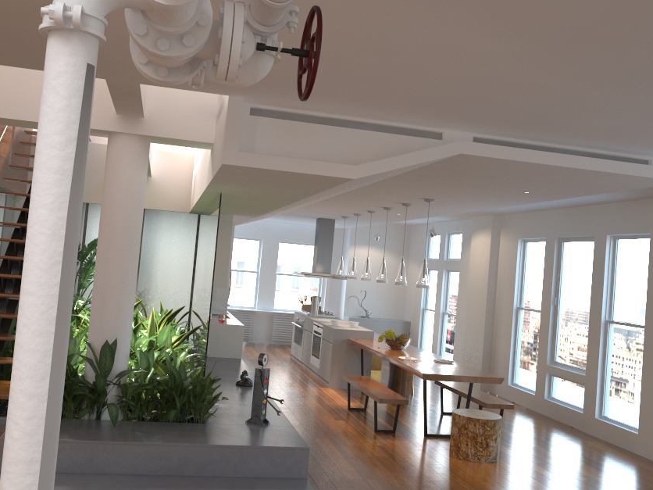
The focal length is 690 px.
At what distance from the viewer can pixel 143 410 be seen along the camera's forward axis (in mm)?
5346

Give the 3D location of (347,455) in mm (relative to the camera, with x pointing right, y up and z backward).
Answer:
(185, -1896, -6296)

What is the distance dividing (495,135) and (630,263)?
12.7ft

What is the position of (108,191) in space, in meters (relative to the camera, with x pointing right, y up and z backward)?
(-1.70, 0.41, -5.35)

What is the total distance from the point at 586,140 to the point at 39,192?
424 cm

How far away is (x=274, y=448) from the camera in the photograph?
4944 millimetres

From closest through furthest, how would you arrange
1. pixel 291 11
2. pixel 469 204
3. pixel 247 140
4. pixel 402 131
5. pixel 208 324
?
pixel 291 11 → pixel 247 140 → pixel 402 131 → pixel 208 324 → pixel 469 204

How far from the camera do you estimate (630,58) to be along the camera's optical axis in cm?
309

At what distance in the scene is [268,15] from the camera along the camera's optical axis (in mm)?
1980

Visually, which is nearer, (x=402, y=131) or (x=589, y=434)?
(x=402, y=131)

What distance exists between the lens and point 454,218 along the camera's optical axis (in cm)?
1197

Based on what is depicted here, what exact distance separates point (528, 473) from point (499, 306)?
4.54m

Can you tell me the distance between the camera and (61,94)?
1.43m

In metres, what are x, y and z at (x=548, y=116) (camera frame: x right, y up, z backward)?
(1.37, 0.79, -4.28)

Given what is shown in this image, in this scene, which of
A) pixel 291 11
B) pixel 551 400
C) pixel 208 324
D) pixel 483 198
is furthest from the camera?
pixel 551 400

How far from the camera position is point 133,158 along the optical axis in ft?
17.6

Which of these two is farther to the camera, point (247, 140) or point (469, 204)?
point (469, 204)

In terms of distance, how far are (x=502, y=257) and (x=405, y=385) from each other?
2538 millimetres

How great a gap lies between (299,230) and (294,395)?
6.08 m

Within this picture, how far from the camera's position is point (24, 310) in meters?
1.42

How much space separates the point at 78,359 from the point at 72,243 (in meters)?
4.82

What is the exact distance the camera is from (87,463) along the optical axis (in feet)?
15.3

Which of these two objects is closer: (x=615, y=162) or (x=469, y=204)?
(x=615, y=162)
